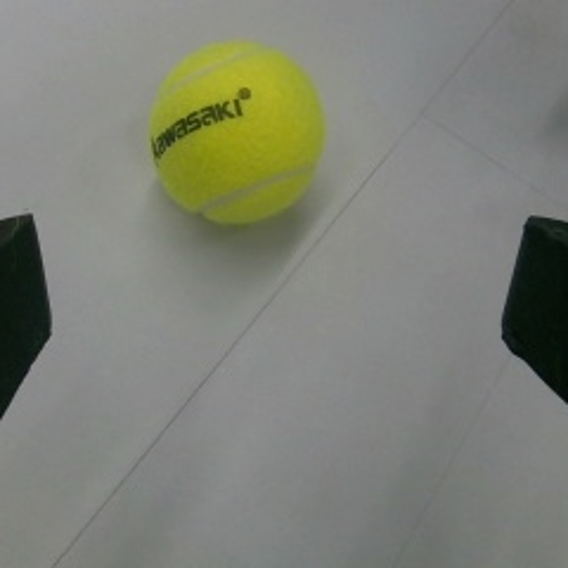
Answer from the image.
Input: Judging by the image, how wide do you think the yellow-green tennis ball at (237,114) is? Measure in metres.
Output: It's about 0.060 m across.
